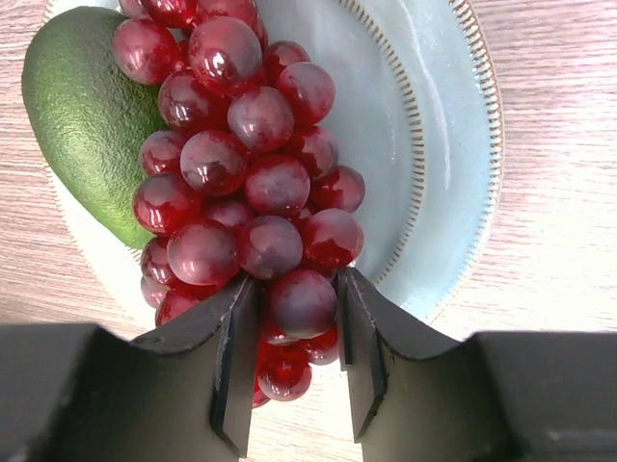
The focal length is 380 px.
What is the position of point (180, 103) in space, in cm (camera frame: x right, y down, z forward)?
(-3.9, -3.9, 11.4)

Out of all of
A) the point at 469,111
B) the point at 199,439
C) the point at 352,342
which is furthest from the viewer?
the point at 469,111

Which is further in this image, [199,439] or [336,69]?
[336,69]

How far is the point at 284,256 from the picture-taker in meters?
0.111

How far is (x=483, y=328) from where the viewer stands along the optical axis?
17.1 cm

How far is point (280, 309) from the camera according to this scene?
111 mm

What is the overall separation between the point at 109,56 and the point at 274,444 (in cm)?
23.1

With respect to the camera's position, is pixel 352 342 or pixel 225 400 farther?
pixel 352 342

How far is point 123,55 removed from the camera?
117mm

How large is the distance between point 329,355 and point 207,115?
0.091 metres

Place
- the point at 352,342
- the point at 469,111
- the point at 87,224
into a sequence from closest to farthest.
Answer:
the point at 352,342 < the point at 469,111 < the point at 87,224

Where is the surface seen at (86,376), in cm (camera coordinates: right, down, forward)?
(-2.0, 1.3, 3.3)

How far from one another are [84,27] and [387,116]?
11.0 centimetres

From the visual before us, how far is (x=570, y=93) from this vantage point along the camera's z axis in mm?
131

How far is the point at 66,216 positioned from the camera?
0.680ft

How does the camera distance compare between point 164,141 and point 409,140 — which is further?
point 409,140

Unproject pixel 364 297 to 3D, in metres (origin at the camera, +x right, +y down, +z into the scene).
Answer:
(0.014, 0.017, 0.098)

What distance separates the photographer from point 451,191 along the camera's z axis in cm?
14.0

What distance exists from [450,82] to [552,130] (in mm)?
44

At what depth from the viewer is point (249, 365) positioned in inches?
3.96

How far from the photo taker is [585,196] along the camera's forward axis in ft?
0.459

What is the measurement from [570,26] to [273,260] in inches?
4.95

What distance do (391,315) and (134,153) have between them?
0.106 metres
